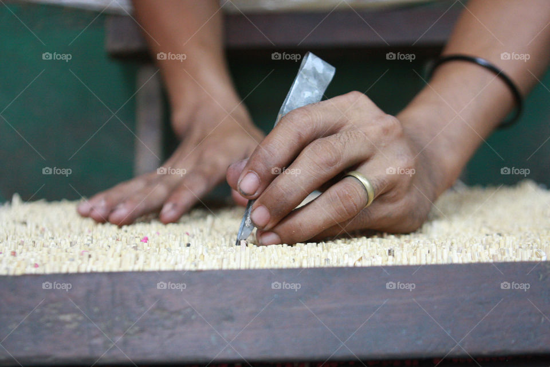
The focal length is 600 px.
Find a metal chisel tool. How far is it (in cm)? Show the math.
Position in the image: (295, 98)
Edge pixels: (237, 243), (319, 59)
Size in the image = √((319 − 237)² + (243 − 59)²) = 201 px
Real size ≈ 11.3 cm
Distance = focal length × real size ÷ size in the image = 600 × 11.3 ÷ 201 = 33.7 cm
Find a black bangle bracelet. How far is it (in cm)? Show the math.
Position in the image: (495, 71)
Edge pixels: (446, 55), (522, 106)
Size in the image = √((522 − 446)² + (106 − 55)²) = 92 px
Real size ≈ 6.4 cm
Distance = focal length × real size ÷ size in the image = 600 × 6.4 ÷ 92 = 41.7 cm
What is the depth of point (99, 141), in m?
0.654
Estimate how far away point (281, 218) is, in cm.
31.2
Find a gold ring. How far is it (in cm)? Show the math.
Position in the image: (364, 184)
Edge pixels: (354, 171), (373, 199)
Size in the image = √((373 − 354)² + (199 − 171)²) = 34 px
Real size ≈ 1.8 cm
Distance = focal length × real size ÷ size in the image = 600 × 1.8 ÷ 34 = 31.8 cm
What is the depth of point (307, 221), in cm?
31.0
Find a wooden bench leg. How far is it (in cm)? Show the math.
Position in the image: (148, 121)
Edge pixels: (147, 171), (149, 63)
Size in the image = √((149 − 147)² + (171 − 63)²) = 108 px
Real size ≈ 11.0 cm
Distance = focal length × real size ÷ size in the image = 600 × 11.0 ÷ 108 = 61.1 cm
